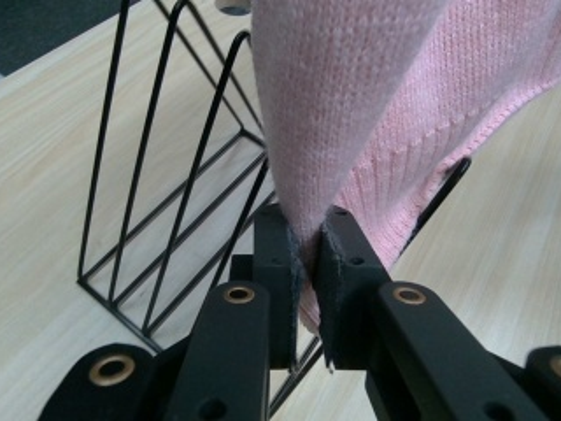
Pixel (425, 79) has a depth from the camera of 12.5cm.
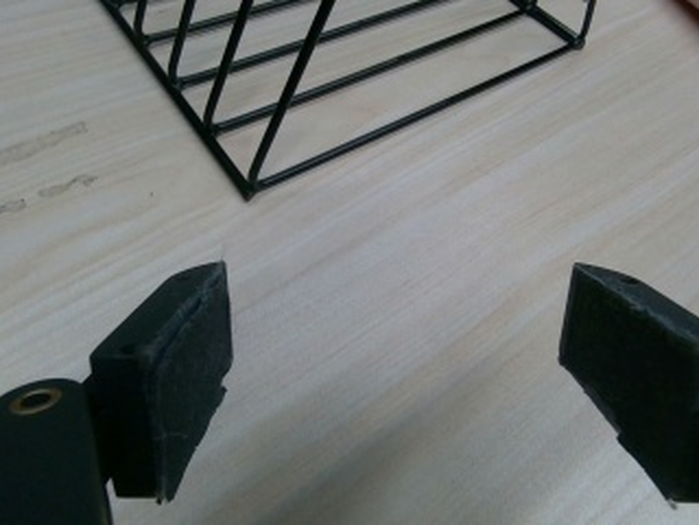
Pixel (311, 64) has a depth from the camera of 21.4cm.
